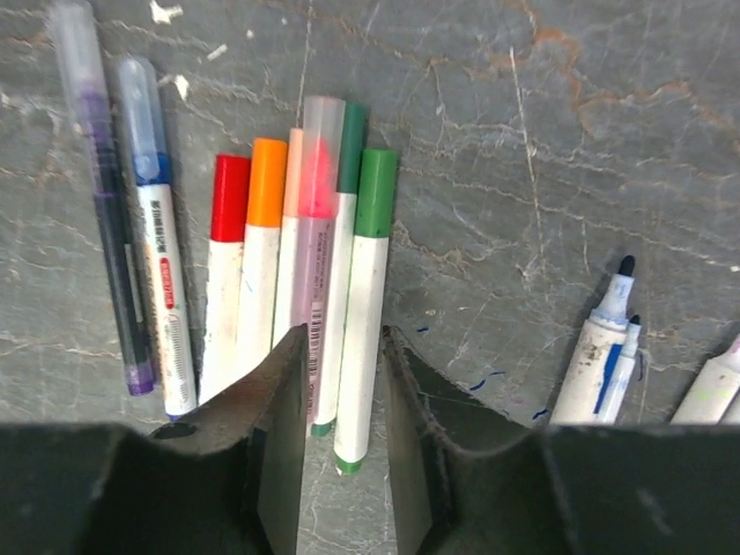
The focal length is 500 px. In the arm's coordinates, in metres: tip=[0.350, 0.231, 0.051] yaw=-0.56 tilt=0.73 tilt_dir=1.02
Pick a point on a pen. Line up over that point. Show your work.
Pen: at (73, 22)
Going straight down, the gripper lands at: (347, 312)
Gap right in the image ~ -0.095 m
Gap up in the image ~ 0.100 m
Image right, in the arm's axes = (cos(yaw), sin(yaw)) = (cos(-0.56), sin(-0.56)) = (0.847, -0.531)
Image up, in the arm's axes = (-sin(yaw), cos(yaw)) = (0.531, 0.847)
Move = gap right * image right + gap up * image up = -0.095 * (0.847, -0.531) + 0.100 * (0.531, 0.847) = (-0.027, 0.135) m
New position = tip + move = (0.350, 0.231) + (-0.027, 0.135) = (0.323, 0.366) m
Length of the move = sqrt((-0.027)**2 + 0.135**2) = 0.138 m
Lined up to begin with (within 0.02 m)? 0.138 >= 0.02, so no
